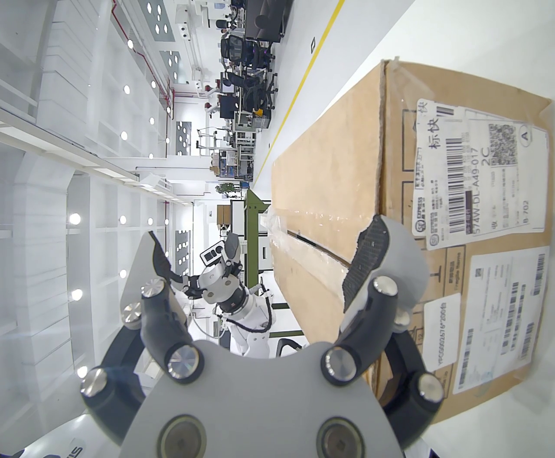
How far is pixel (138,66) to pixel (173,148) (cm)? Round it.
About 221cm
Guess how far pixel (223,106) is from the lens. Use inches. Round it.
About 154in
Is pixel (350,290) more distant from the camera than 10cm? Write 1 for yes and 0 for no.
0
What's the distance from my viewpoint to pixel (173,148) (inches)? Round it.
About 249in
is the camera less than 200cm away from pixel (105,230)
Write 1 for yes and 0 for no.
0
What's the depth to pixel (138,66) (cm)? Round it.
About 505cm
